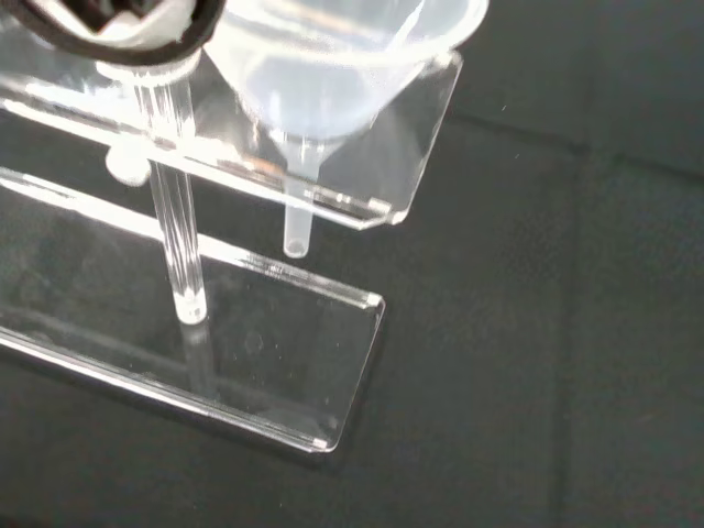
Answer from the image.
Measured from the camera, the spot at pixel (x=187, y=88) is 210 millimetres away.
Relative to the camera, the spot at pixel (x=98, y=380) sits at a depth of 348 millimetres.
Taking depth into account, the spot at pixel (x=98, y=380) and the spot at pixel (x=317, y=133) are 215 millimetres apart.
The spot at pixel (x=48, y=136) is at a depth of 427 millimetres.
